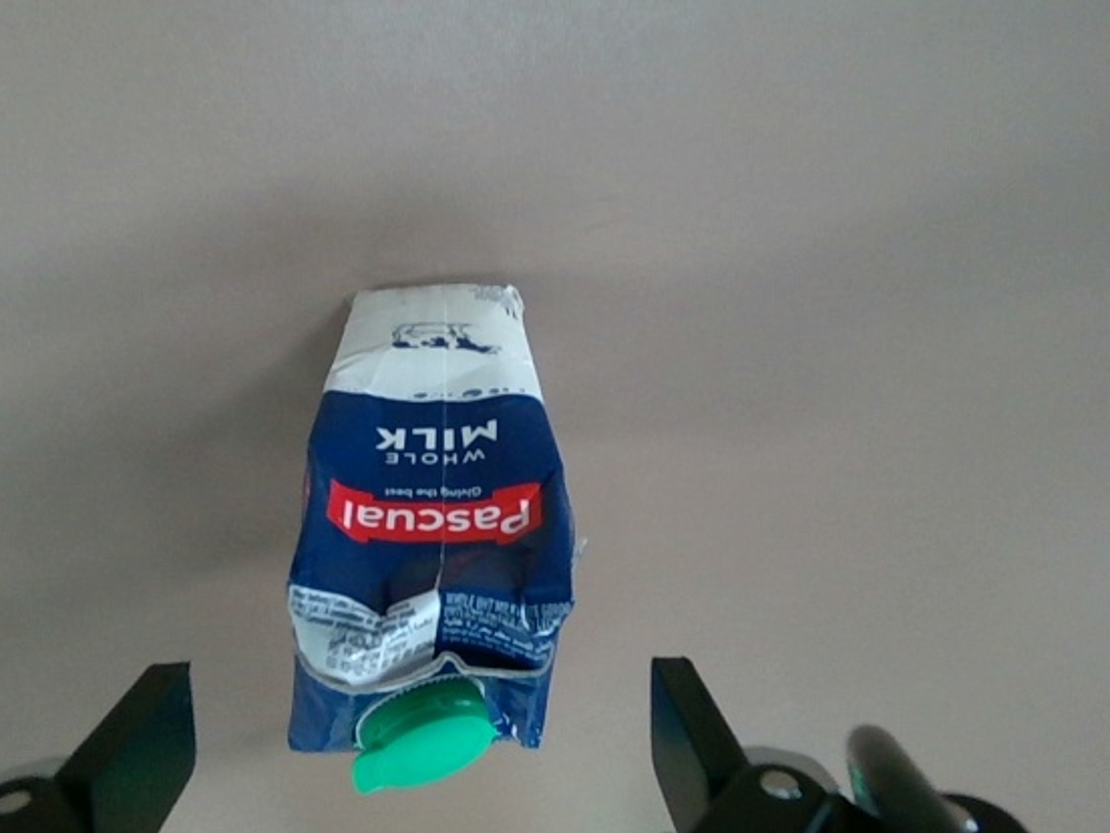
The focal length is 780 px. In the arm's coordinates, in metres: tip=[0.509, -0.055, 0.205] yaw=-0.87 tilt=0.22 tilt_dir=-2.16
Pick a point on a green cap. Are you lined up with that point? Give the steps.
Green cap: at (423, 737)
Where the gripper would land: (421, 649)
Offset right in the picture ~ 0.000 m
Offset up in the picture ~ -0.022 m
Picture right, in the arm's axes = (cos(yaw), sin(yaw)) = (cos(-0.87), sin(-0.87)) = (0.645, -0.764)
Picture up, in the arm's axes = (-sin(yaw), cos(yaw)) = (0.764, 0.645)
Move = offset right * picture right + offset up * picture up = 0.000 * (0.645, -0.764) + (-0.022) * (0.764, 0.645) = (-0.017, -0.014) m
Target = tip + move = (0.509, -0.055) + (-0.017, -0.014) = (0.492, -0.069) m
Distance to move = sqrt((-0.017)**2 + (-0.014)**2) = 0.022 m
Lined up (within 0.02 m)? 0.022 >= 0.02, so no
